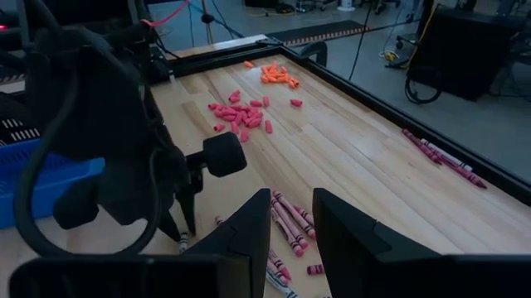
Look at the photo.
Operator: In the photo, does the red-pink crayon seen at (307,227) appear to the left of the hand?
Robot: No.
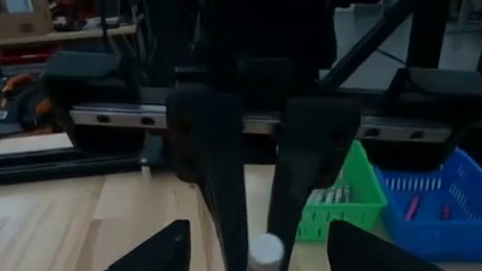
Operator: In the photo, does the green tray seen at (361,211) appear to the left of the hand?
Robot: No.
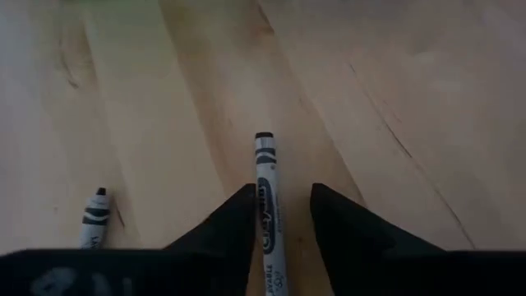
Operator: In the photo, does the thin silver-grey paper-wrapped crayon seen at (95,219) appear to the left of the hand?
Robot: Yes.
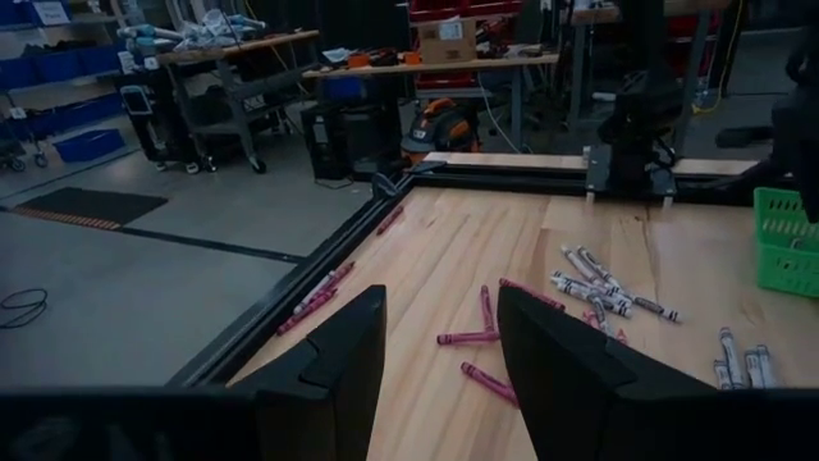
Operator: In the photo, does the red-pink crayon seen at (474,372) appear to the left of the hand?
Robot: No.
